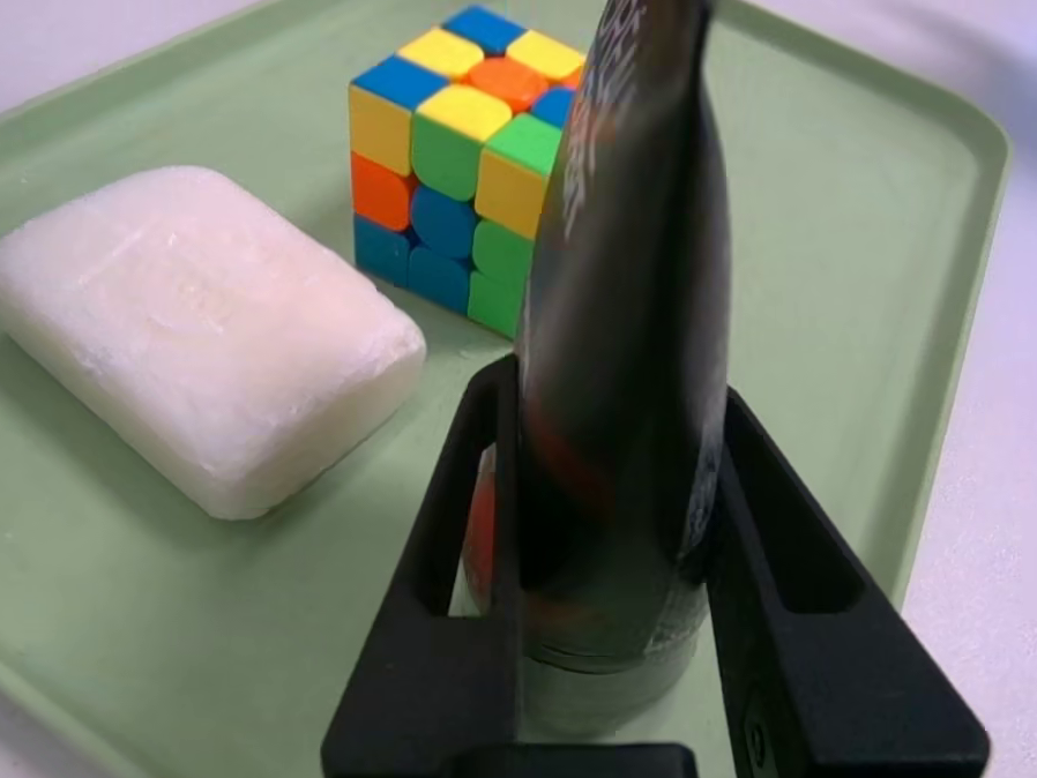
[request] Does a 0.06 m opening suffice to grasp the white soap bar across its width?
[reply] No
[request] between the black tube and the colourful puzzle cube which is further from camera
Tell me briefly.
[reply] The colourful puzzle cube, I'd say.
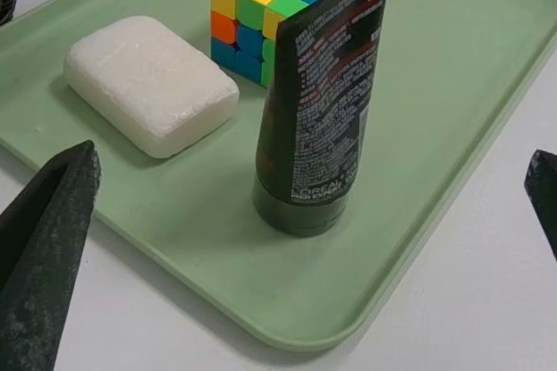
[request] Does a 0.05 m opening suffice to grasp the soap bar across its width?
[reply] No
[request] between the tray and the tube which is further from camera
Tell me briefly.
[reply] The tray, I'd say.
